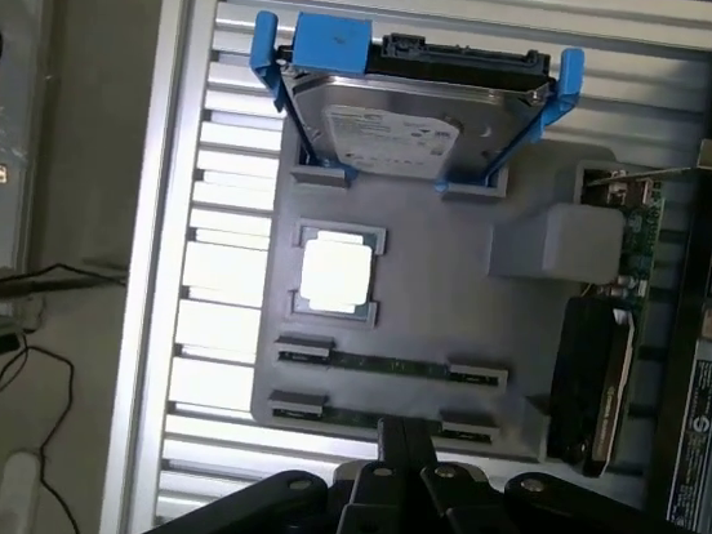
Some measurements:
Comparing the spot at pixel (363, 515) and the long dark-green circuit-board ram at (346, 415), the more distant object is the long dark-green circuit-board ram at (346, 415).
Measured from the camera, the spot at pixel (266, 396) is 33.5cm away.
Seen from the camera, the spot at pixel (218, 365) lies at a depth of 34.4cm.
